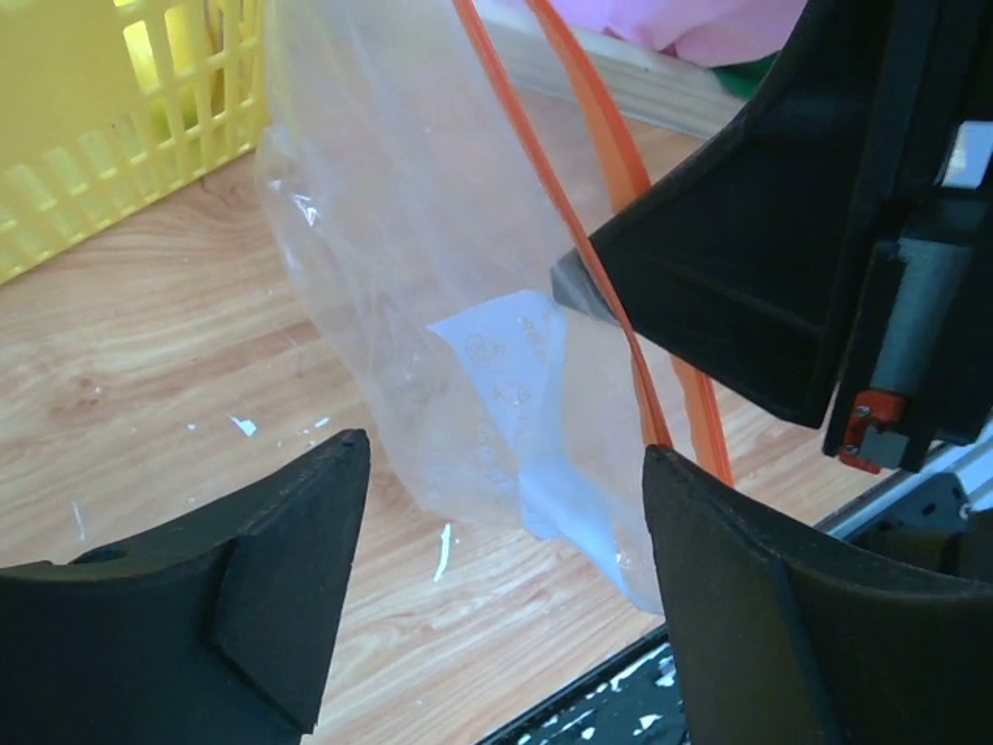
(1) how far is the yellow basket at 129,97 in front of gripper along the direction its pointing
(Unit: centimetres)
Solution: Approximately 15.3 cm
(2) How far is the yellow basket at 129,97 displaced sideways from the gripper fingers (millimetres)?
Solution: Left by 152 mm
